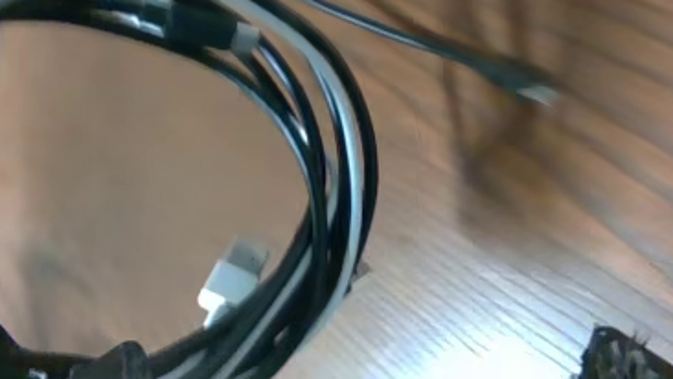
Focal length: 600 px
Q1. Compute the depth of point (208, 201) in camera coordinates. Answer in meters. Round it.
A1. 0.32

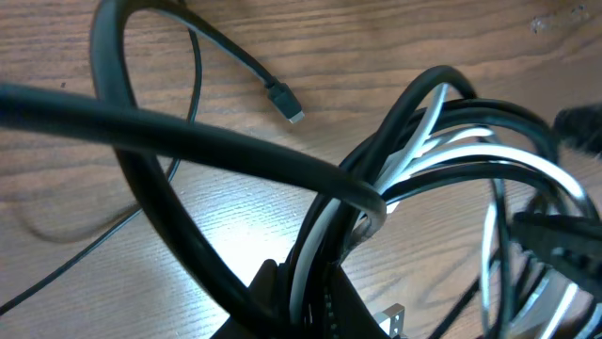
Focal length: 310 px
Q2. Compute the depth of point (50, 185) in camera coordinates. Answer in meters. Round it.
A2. 0.22

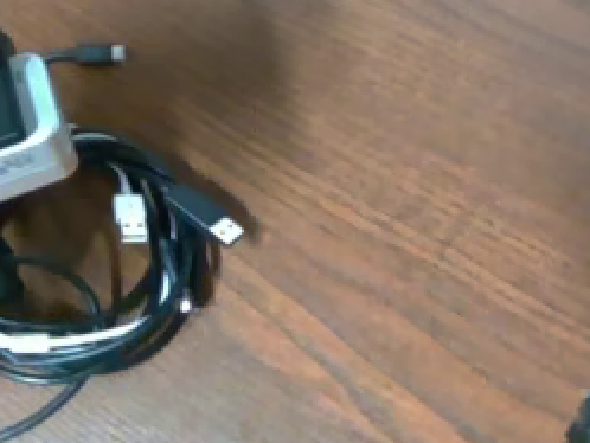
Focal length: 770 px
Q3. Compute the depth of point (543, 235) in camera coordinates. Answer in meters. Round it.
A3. 0.35

